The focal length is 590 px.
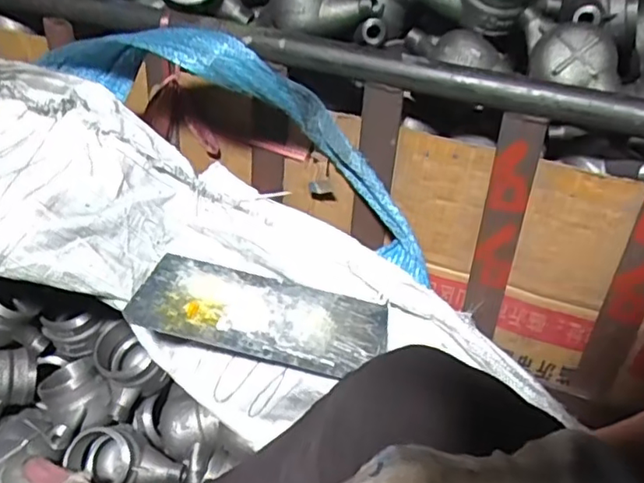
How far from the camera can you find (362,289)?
60.7 centimetres

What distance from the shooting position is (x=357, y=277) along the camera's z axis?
1.982 feet

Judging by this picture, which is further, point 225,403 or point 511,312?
point 511,312

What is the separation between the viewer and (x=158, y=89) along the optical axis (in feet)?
2.201

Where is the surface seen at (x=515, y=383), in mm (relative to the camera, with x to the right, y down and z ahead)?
(176, 130, 543)

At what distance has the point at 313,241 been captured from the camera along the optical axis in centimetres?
60.4

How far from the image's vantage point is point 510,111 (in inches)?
21.25

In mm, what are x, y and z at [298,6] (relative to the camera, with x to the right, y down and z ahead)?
(-25, -251, 634)

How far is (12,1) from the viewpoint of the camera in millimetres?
679

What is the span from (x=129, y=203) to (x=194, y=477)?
334mm

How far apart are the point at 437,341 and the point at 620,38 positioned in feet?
1.297

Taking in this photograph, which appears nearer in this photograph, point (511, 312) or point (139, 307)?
point (139, 307)

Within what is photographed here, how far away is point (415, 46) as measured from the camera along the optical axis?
2.217 feet

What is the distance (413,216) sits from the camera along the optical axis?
0.639 meters

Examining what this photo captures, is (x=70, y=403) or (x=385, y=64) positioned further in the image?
(x=70, y=403)

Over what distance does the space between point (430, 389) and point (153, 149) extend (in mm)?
353

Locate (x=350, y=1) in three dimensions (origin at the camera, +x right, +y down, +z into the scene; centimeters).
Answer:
(3.0, -25.9, 63.9)

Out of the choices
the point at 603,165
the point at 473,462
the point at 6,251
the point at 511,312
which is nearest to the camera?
the point at 473,462

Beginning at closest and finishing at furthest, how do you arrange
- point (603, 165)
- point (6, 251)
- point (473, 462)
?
point (473, 462) < point (6, 251) < point (603, 165)

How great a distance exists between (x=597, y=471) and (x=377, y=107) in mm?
404

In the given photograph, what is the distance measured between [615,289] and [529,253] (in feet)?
0.310

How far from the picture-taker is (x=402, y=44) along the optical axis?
0.684m

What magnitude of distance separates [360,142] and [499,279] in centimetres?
20.9
